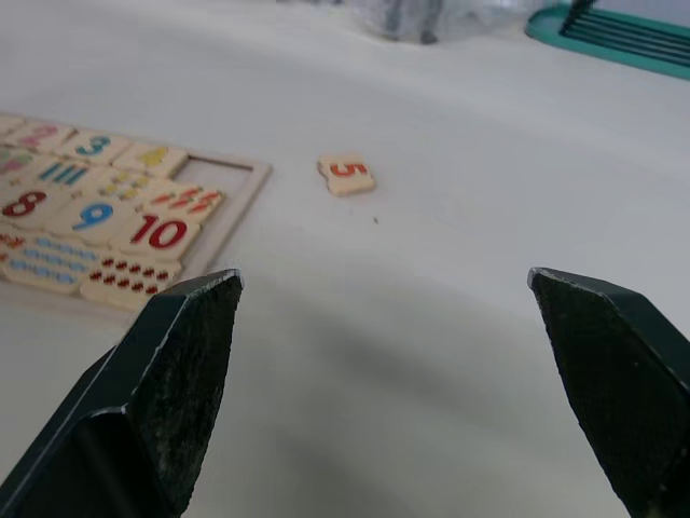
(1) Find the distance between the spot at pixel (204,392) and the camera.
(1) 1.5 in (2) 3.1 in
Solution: (2) 3.1 in
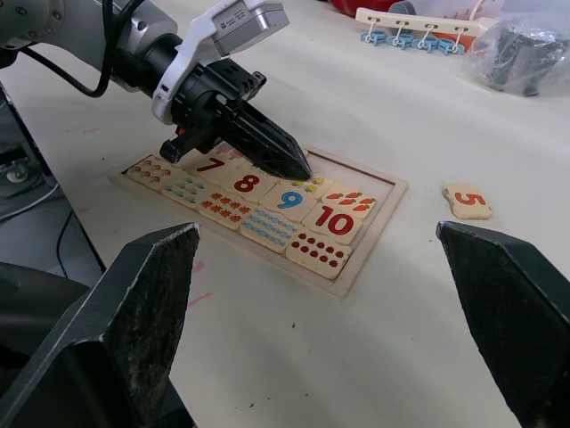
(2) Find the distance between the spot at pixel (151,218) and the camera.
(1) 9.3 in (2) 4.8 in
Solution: (1) 9.3 in
